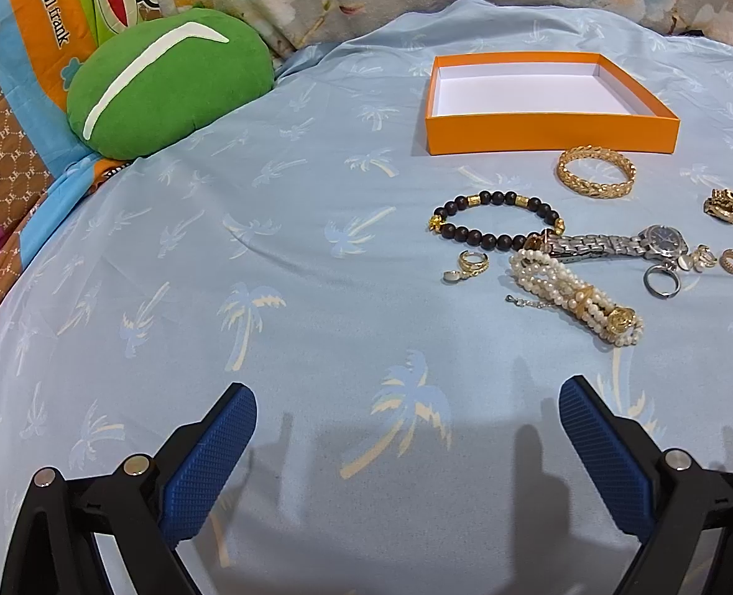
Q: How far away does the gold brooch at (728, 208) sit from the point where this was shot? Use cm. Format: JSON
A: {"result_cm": 15.6}
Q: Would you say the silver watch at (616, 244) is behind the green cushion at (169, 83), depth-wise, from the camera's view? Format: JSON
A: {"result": false}
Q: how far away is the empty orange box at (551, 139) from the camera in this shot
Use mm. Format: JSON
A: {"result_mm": 245}
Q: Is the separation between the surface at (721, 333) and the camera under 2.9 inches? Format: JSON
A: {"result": false}
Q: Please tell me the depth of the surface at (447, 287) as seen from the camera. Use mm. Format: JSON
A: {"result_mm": 181}
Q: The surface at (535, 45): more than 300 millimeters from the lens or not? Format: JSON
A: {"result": true}
